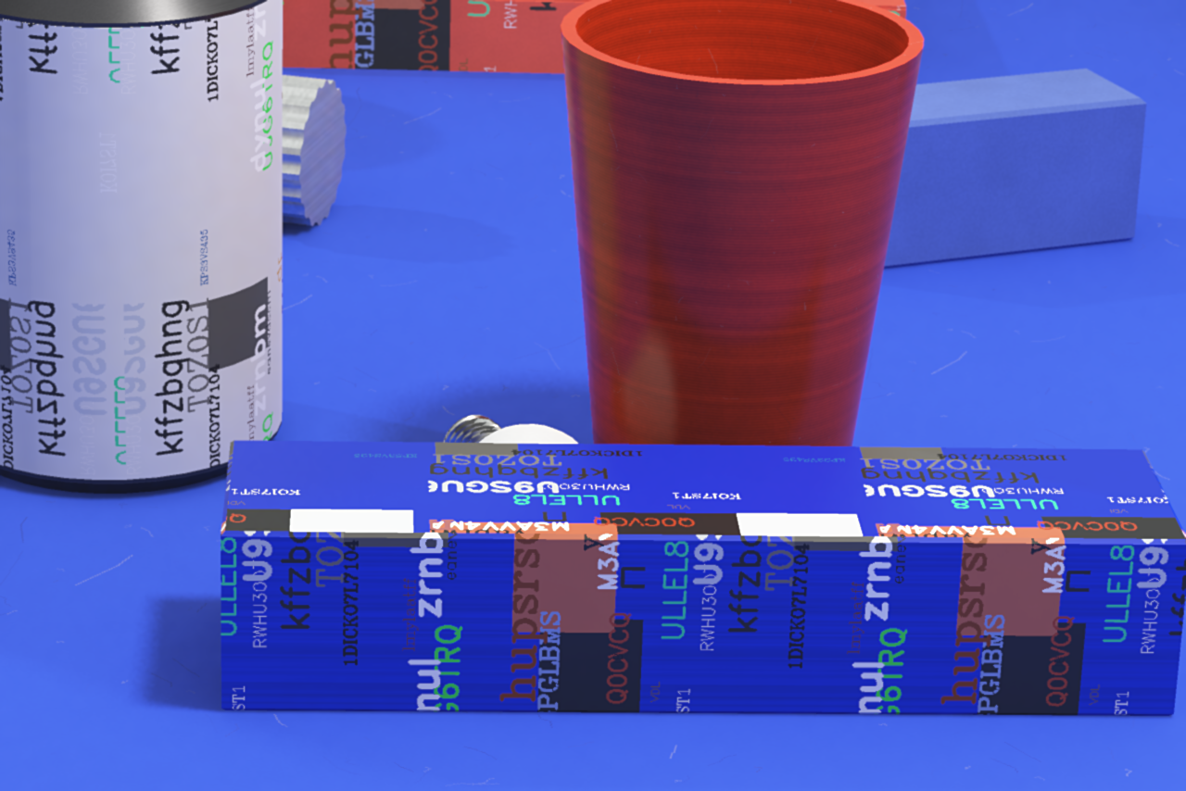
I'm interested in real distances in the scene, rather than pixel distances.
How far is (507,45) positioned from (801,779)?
455 mm

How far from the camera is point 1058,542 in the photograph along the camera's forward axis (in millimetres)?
696

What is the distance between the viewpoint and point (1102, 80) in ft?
3.195

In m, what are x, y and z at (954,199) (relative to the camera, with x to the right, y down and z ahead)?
(0.093, -0.050, 0.947)

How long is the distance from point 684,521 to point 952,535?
5.0 centimetres

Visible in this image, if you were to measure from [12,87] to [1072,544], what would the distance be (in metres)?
0.238

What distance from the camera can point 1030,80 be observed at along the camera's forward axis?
97.2 cm

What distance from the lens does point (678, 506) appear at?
70.5 centimetres

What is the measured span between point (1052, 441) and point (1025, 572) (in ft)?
0.482

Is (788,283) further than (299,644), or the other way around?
(788,283)

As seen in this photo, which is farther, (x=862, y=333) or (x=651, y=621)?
(x=862, y=333)

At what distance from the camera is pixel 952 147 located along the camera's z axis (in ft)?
3.087

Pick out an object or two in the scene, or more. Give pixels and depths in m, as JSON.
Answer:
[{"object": "box", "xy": [698, 579], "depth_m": 0.695}]

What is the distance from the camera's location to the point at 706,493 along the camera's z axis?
2.333 ft

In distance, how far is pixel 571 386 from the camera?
863 mm

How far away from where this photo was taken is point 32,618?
2.415 ft

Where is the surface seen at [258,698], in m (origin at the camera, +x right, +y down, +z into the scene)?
(-0.063, 0.057, 0.699)

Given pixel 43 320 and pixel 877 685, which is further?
pixel 43 320
